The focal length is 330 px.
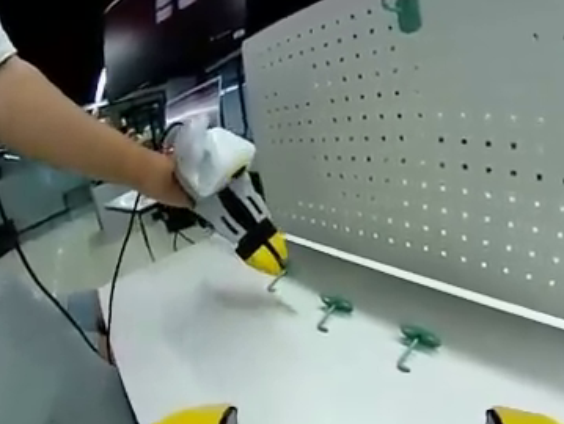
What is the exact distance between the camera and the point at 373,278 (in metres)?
0.416

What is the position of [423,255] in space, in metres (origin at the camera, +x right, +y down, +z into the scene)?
(0.166, 0.050, 0.365)

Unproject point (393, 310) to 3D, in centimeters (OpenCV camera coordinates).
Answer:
(12.2, 10.8, 34.1)

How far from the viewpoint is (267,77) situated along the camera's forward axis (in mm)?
513

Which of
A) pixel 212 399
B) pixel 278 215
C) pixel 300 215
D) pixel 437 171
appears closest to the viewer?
pixel 212 399

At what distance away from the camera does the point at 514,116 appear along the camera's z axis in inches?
9.19

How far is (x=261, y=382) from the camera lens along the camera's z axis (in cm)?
27.9

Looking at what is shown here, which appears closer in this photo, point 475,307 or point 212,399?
point 212,399

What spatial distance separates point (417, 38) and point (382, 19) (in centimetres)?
5.1

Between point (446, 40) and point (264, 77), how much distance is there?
1.054 ft

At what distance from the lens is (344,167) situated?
431mm

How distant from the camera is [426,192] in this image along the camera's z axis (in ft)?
1.106

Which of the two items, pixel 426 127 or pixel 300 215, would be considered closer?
pixel 426 127

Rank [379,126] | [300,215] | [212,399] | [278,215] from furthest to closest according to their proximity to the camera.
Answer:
[278,215], [300,215], [379,126], [212,399]

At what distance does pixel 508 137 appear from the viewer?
0.243 metres

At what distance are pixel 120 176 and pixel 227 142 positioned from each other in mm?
137

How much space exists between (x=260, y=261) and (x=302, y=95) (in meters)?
0.243

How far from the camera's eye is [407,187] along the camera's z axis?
0.357 meters

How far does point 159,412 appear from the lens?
26.0 centimetres

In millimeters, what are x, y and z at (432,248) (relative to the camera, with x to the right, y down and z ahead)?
(172, 40, 351)

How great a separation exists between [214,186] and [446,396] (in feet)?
0.965

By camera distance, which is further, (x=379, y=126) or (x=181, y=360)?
(x=379, y=126)

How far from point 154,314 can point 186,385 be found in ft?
0.572
